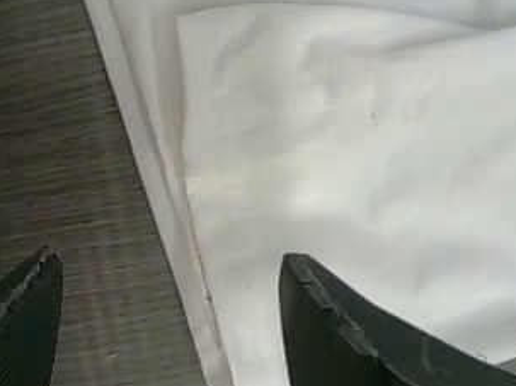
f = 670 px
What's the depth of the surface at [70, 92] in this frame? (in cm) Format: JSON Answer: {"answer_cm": 22.3}
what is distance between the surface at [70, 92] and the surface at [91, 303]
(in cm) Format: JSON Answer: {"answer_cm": 7.6}
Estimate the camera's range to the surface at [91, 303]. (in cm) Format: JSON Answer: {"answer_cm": 23.7}
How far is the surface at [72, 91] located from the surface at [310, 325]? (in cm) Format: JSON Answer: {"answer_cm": 14.0}
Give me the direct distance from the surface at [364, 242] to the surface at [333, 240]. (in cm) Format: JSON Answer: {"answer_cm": 1.1}
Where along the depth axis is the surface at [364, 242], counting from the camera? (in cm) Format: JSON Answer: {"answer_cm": 23.3}
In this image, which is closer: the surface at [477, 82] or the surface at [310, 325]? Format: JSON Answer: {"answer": "surface at [310, 325]"}
